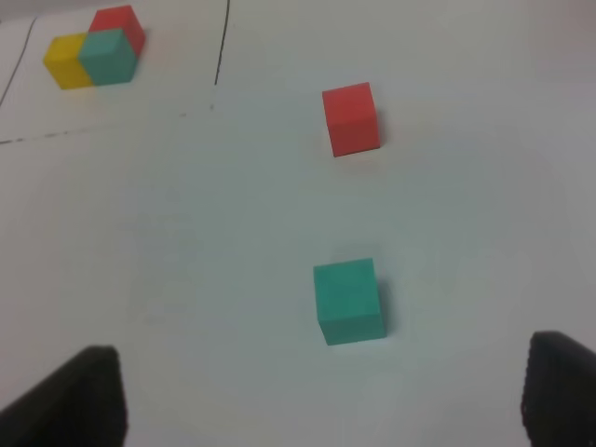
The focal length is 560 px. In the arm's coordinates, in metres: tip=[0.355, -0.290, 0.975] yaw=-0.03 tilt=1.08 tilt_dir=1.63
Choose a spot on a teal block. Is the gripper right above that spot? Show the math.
Teal block: pixel (349, 300)
Where the gripper would land: below the picture
Gap right in the picture ≈ -0.003 m
Gap up in the picture ≈ 0.131 m
Picture right, in the arm's axes = (cos(yaw), sin(yaw)) = (cos(-0.03), sin(-0.03)) = (1.000, -0.030)
Picture up, in the arm's axes = (-sin(yaw), cos(yaw)) = (0.030, 1.000)
Move = gap right × picture right + gap up × picture up = -0.003 × (1.000, -0.030) + 0.131 × (0.030, 1.000) = (0.001, 0.131) m
Goal = tip + move = (0.355, -0.290) + (0.001, 0.131) = (0.356, -0.159) m
Length of the move = √(0.001² + 0.131²) = 0.131 m
Lined up (within 0.02 m)? 0.131 ≥ 0.02, so no
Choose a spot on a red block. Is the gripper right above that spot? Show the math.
Red block: pixel (351, 118)
Where the gripper would land: below the picture
Gap right in the picture ≈ 0.010 m
Gap up in the picture ≈ 0.294 m
Picture right, in the arm's axes = (cos(yaw), sin(yaw)) = (cos(-0.03), sin(-0.03)) = (1.000, -0.030)
Picture up, in the arm's axes = (-sin(yaw), cos(yaw)) = (0.030, 1.000)
Move = gap right × picture right + gap up × picture up = 0.010 × (1.000, -0.030) + 0.294 × (0.030, 1.000) = (0.019, 0.294) m
Goal = tip + move = (0.355, -0.290) + (0.019, 0.294) = (0.374, 0.004) m
Length of the move = √(0.019² + 0.294²) = 0.295 m
Lined up (within 0.02 m)? 0.295 ≥ 0.02, so no
